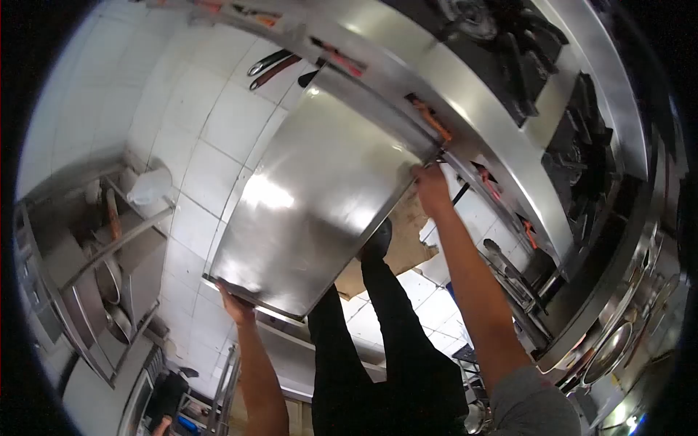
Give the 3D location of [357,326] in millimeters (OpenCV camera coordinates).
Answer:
(26, 615, 1329)

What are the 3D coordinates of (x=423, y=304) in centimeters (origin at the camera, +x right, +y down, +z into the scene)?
(40.8, 43.9, 120.5)

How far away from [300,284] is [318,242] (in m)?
0.144

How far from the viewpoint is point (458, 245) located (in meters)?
0.374

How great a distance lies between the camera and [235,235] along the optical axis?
1.610ft

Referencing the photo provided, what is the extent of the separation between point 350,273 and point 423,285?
42.3cm

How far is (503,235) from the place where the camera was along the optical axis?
3.408ft

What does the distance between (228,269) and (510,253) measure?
1.384 m

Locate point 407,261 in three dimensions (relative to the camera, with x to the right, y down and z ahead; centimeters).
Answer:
(25.9, 15.5, 104.6)

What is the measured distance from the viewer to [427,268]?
43.53 inches

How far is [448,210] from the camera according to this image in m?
0.394

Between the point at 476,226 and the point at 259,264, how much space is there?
1.026 metres

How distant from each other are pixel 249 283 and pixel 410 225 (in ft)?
2.389

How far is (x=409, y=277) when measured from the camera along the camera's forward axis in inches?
44.57

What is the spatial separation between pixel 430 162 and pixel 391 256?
1.968 ft

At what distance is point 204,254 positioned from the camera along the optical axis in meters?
0.986

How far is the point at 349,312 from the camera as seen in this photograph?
1.178 metres

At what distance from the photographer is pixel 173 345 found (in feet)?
3.810
